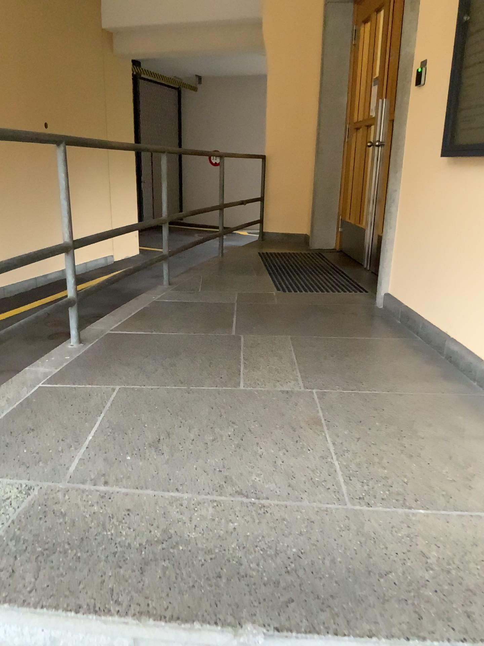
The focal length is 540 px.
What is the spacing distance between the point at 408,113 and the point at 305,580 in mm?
2654

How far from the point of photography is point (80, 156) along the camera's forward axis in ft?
8.22

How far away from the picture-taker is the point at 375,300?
3.38 m

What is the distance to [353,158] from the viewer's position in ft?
15.6

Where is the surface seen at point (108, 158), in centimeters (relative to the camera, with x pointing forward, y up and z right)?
(291, 85, -72)

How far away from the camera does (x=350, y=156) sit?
15.7ft

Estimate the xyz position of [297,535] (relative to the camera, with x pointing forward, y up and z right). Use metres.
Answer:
(1.26, -0.51, 0.13)

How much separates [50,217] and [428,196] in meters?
1.83

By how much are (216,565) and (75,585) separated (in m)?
0.29

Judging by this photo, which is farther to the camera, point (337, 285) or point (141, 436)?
point (337, 285)

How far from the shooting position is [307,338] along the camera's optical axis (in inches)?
106

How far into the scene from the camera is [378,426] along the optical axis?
1.78 meters

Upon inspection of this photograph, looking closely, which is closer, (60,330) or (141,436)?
(141,436)

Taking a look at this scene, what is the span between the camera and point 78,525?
1.27 m

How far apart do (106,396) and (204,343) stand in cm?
70

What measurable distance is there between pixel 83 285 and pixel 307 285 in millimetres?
1803

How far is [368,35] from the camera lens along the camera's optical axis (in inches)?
172

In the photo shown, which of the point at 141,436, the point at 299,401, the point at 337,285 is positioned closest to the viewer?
the point at 141,436

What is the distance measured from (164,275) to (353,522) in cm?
256

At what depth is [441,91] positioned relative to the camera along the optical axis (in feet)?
8.44

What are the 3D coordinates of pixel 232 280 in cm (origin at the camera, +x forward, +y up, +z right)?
(397, 27, -7)

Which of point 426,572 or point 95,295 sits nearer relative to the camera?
point 426,572

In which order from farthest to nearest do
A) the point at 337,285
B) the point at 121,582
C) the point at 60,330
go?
the point at 337,285, the point at 60,330, the point at 121,582
